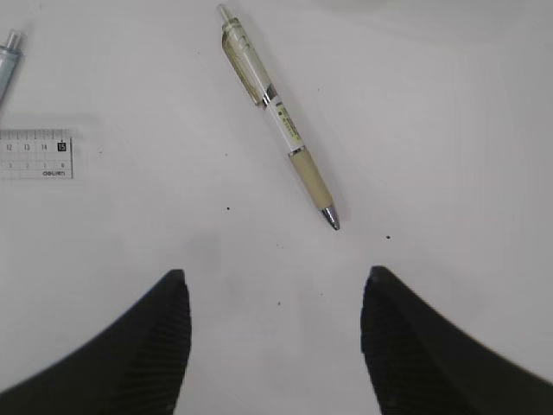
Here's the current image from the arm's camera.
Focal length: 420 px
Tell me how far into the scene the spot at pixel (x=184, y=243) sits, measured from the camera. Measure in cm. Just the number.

26.5

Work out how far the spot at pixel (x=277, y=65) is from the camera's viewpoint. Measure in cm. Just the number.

25.6

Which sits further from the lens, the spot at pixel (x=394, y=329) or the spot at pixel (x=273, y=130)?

spot at pixel (x=273, y=130)

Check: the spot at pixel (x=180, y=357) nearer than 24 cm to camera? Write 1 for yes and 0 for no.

1

